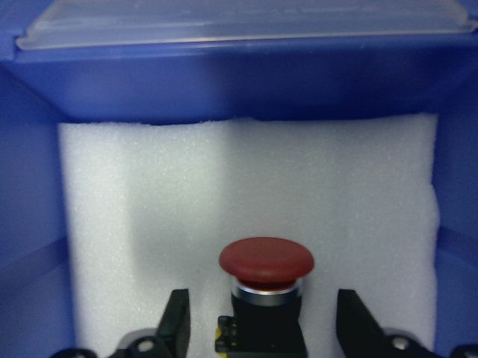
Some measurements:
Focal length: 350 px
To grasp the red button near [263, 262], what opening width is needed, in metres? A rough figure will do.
0.04 m

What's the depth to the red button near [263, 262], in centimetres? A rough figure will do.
13 cm

